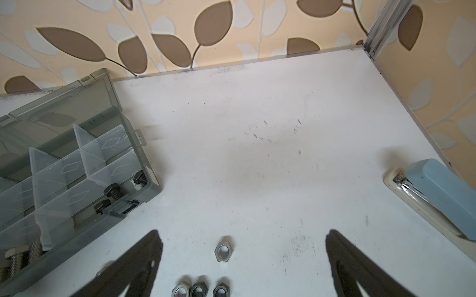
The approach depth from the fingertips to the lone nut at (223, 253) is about 96 mm.
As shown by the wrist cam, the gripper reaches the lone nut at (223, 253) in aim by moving down.
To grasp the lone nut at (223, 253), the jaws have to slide left.
